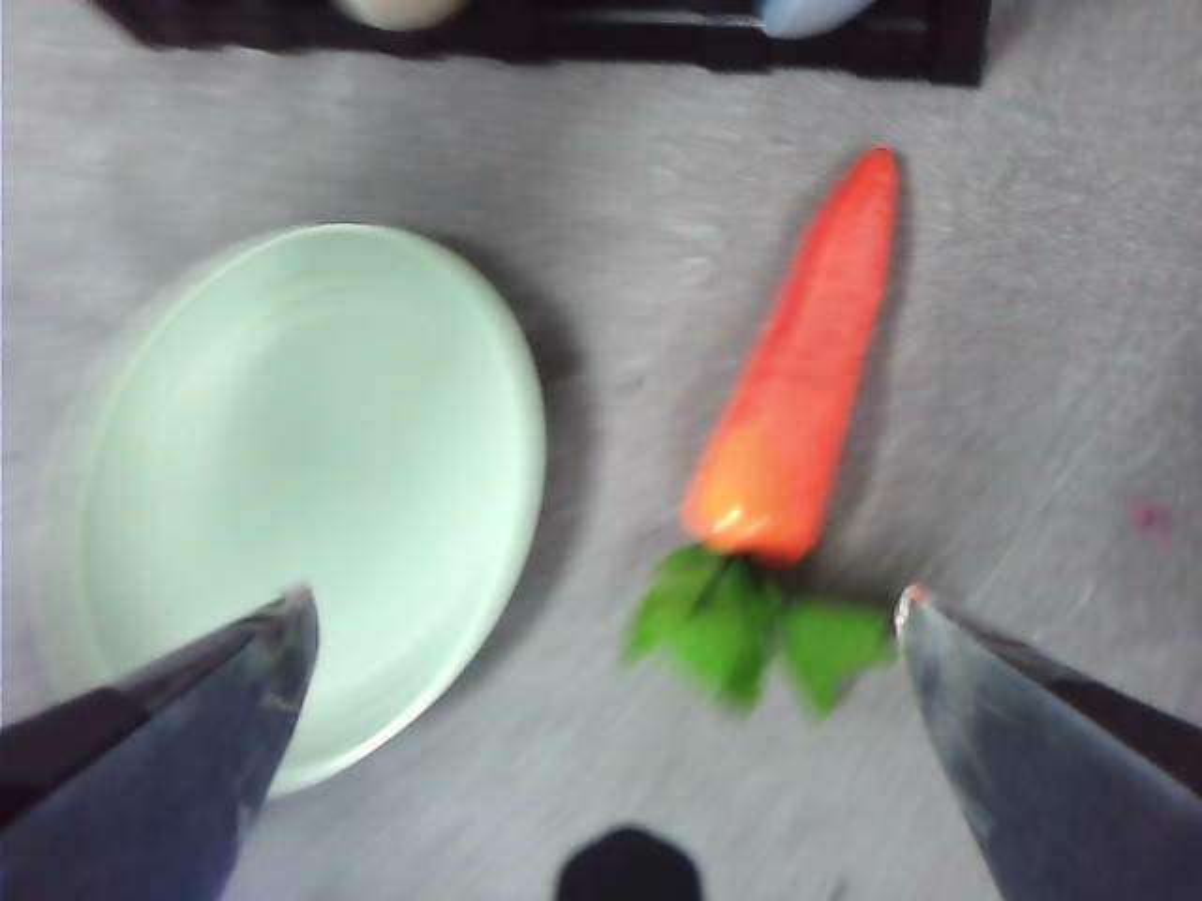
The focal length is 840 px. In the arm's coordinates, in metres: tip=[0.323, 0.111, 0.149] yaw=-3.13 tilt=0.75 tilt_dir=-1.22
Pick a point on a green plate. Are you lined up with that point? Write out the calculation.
Green plate: at (323, 421)
Going straight down, the gripper lands at: (718, 660)
Offset right in the picture ≈ -0.159 m
Offset up in the picture ≈ 0.097 m
Picture right, in the arm's axes = (cos(yaw), sin(yaw)) = (cos(-3.13), sin(-3.13)) = (-1.000, -0.012)
Picture up, in the arm's axes = (-sin(yaw), cos(yaw)) = (0.012, -1.000)
Move = offset right · picture right + offset up · picture up = -0.159 · (-1.000, -0.012) + 0.097 · (0.012, -1.000) = (0.160, -0.095) m
New position = tip + move = (0.323, 0.111) + (0.160, -0.095) = (0.483, 0.016) m
Length of the move = √(0.160² + (-0.095)²) = 0.186 m
Lined up (within 0.02 m)? 0.186 ≥ 0.02, so no
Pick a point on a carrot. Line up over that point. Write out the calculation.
Carrot: at (761, 483)
Going straight down, the gripper lands at: (718, 660)
Offset right in the picture ≈ 0.013 m
Offset up in the picture ≈ 0.049 m
Picture right, in the arm's axes = (cos(yaw), sin(yaw)) = (cos(-3.13), sin(-3.13)) = (-1.000, -0.012)
Picture up, in the arm's axes = (-sin(yaw), cos(yaw)) = (0.012, -1.000)
Move = offset right · picture right + offset up · picture up = 0.013 · (-1.000, -0.012) + 0.049 · (0.012, -1.000) = (-0.012, -0.049) m
New position = tip + move = (0.323, 0.111) + (-0.012, -0.049) = (0.311, 0.062) m
Length of the move = √((-0.012)² + (-0.049)²) = 0.050 m
Lined up to begin with (within 0.02 m)? 0.050 ≥ 0.02, so no
